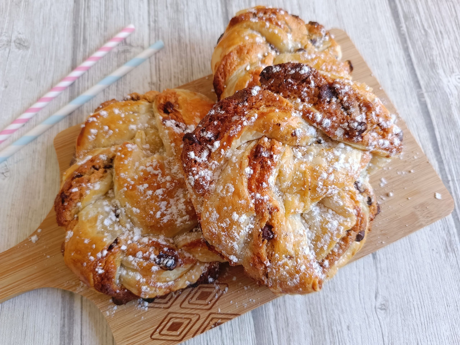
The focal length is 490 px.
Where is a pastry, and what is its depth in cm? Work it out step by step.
Location: (289, 174)
Edges: (248, 273), (329, 74)
Size in pixels = √((329 - 248)² + (273 - 74)²) = 215 px
True size ≈ 11.0 cm
Distance = focal length × true size / size in pixels = 490 × 11.0 / 215 = 25.1 cm
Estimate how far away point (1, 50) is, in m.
0.373
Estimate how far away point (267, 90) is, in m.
0.264
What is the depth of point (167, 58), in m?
0.368
